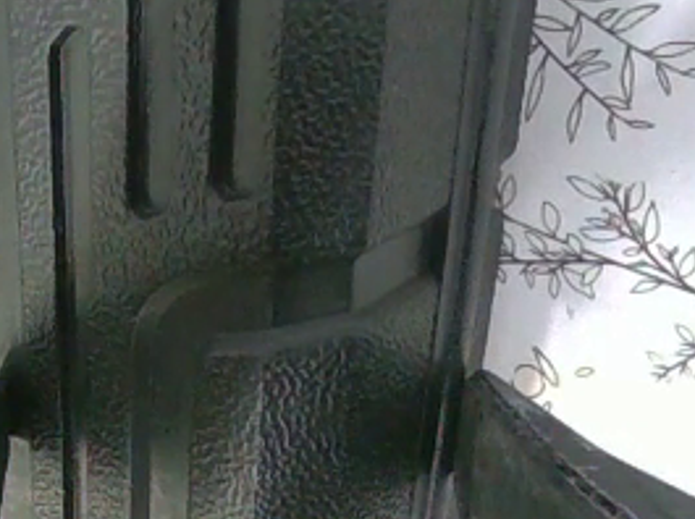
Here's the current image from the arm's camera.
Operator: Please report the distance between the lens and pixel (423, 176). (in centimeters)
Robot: Roughly 11.6 cm from the viewpoint.
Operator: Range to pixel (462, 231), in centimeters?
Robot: Somewhere near 12.9 cm.
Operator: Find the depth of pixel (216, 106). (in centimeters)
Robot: I'd say 10.8 cm.
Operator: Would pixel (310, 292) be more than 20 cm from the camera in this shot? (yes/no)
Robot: No
